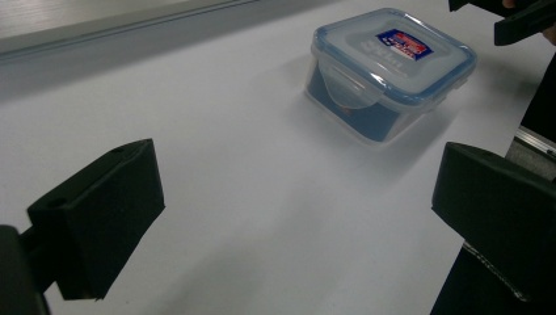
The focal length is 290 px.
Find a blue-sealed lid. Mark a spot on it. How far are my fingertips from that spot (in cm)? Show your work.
Where the fingertips would meet: at (303, 162), depth ≈ 11.2 cm
Blue-sealed lid: at (405, 61), depth ≈ 19.5 cm
Ahead = object depth - fingertip depth = 19.5 - 11.2 = 8.3 cm
Right of the fingertips ≈ 7.8 cm
Down from the fingertips ≈ -6.9 cm
Total distance = √(ahead² + right² + down²) = √(8.3² + 7.8² + (-6.9)²) = 13.3 cm
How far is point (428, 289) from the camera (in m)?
0.148
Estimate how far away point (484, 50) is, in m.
0.372
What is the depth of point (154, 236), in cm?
13.9
